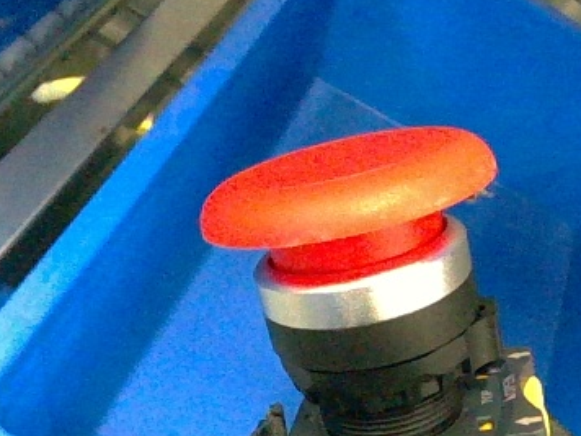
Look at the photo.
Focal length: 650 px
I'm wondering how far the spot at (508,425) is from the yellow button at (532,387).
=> 0.8 centimeters
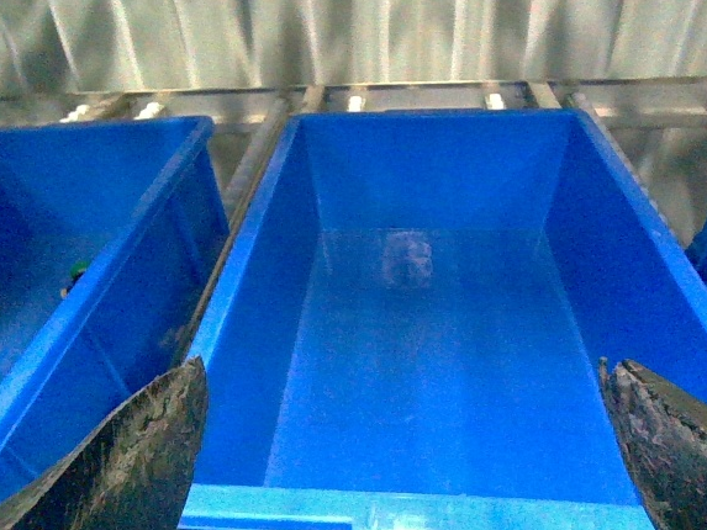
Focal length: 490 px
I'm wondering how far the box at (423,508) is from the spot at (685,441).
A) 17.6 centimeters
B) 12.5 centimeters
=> A
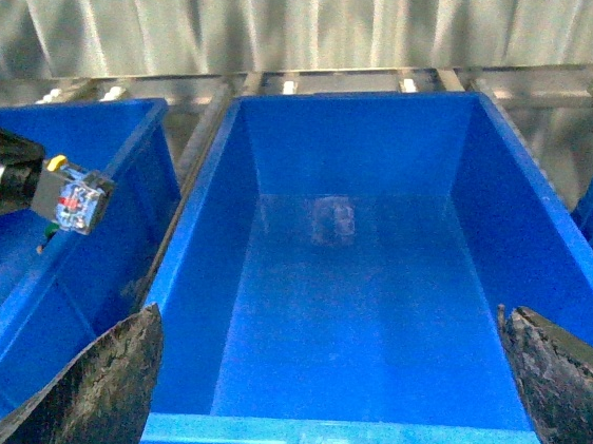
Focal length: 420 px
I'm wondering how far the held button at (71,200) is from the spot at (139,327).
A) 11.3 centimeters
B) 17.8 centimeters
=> B
